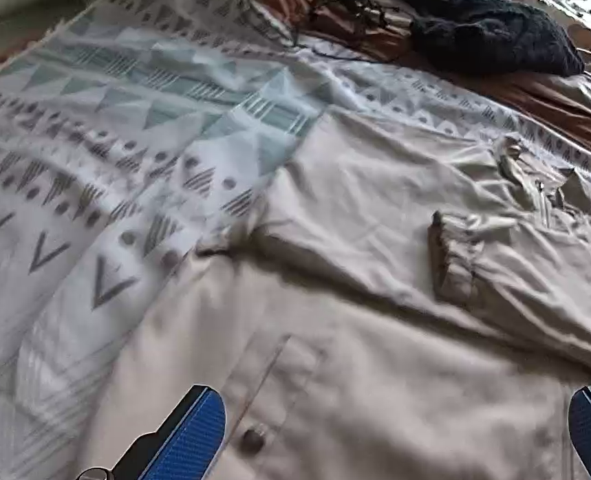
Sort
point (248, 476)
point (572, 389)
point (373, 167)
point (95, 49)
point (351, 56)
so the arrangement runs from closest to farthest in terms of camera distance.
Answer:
1. point (248, 476)
2. point (572, 389)
3. point (373, 167)
4. point (95, 49)
5. point (351, 56)

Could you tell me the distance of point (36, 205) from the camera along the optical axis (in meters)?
0.338

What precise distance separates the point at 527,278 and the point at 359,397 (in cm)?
23.2

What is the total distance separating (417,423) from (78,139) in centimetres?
43.0

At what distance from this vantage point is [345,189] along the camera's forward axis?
42.5 cm

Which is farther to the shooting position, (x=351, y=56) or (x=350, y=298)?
(x=351, y=56)

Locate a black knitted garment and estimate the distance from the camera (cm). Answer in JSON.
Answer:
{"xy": [479, 14], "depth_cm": 78.4}

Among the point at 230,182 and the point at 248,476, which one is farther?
the point at 230,182

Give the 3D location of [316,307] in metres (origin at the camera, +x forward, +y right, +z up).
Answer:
(0.316, 0.015, -0.051)

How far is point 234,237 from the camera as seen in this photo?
344 millimetres

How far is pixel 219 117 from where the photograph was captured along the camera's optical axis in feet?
1.588

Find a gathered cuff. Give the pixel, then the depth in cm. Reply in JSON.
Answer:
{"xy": [448, 257], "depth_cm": 36.6}

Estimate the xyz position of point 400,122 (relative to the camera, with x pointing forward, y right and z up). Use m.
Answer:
(0.560, 0.141, 0.166)

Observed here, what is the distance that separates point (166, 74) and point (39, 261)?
13.73 inches

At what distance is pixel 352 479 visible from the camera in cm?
22.6

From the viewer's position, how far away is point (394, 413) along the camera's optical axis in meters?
0.260

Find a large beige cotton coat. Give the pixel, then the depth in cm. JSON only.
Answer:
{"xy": [391, 408], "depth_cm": 26.2}

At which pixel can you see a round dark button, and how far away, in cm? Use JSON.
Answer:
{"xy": [254, 437], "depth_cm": 23.5}

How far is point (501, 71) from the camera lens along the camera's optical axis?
2.429 feet

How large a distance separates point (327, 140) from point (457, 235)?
0.186 meters

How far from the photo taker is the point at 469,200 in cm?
46.4
